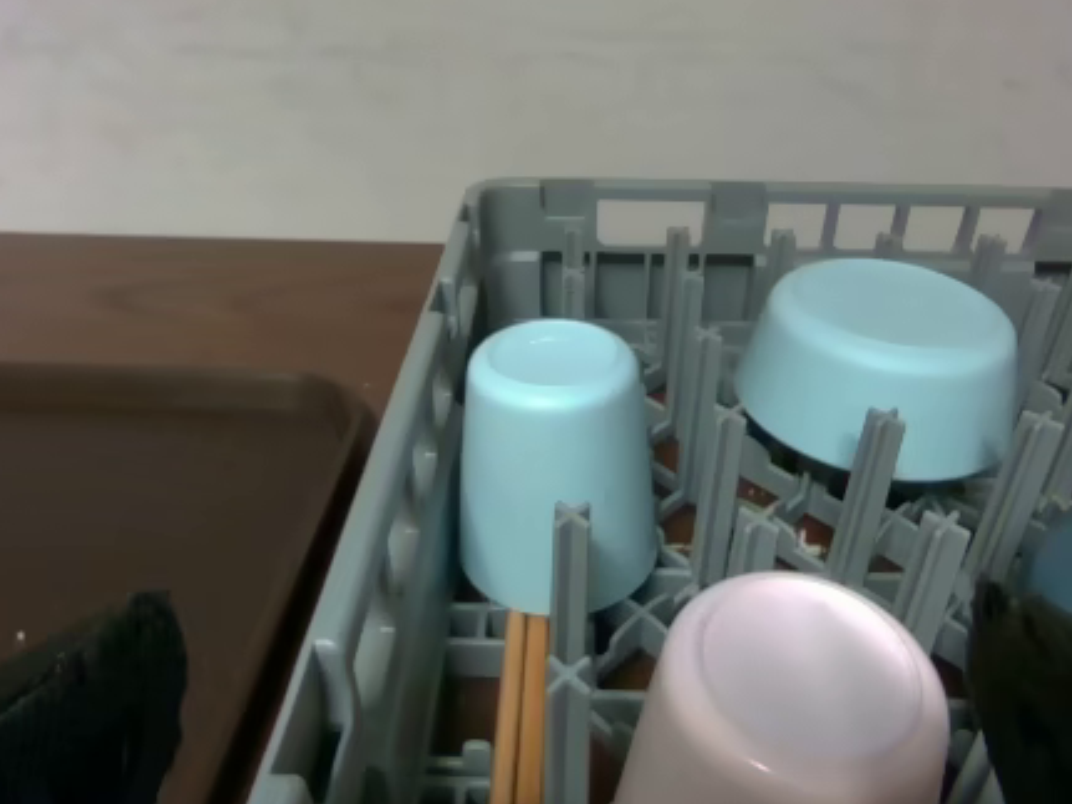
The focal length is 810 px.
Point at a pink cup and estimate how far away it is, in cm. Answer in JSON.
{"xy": [802, 688], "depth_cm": 15.5}
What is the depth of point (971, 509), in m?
0.311
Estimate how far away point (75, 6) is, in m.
0.549
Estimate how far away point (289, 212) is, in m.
0.613
